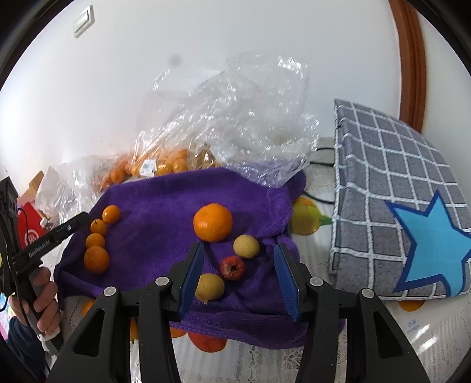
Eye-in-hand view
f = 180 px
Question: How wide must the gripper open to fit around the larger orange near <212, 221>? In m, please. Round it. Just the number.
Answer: 0.04

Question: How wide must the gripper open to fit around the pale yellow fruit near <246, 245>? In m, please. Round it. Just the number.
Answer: 0.03

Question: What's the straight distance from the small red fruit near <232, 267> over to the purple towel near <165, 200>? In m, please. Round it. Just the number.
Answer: 0.18

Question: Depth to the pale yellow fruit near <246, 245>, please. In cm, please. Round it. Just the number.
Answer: 17

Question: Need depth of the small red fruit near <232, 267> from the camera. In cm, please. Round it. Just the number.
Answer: 15

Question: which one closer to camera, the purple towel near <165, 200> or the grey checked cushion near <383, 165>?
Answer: grey checked cushion

